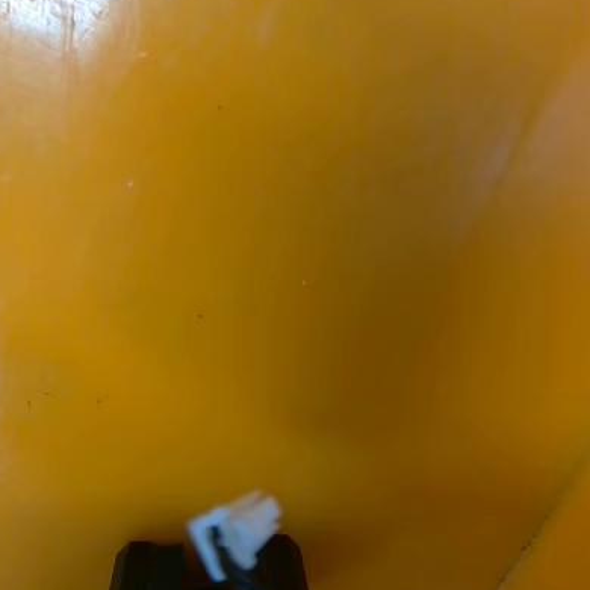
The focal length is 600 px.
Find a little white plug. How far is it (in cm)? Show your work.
Location: (236, 525)
Edge pixels: (197, 555), (280, 516)
Apparent span = √((280 − 197)² + (555 − 516)²) = 92 px
Actual span ≈ 1.5 cm
Depth = focal length × actual span / apparent span = 600 × 1.5 / 92 = 9.8 cm
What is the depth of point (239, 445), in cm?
9.4
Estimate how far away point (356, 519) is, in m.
0.101
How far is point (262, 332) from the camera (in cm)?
8.7
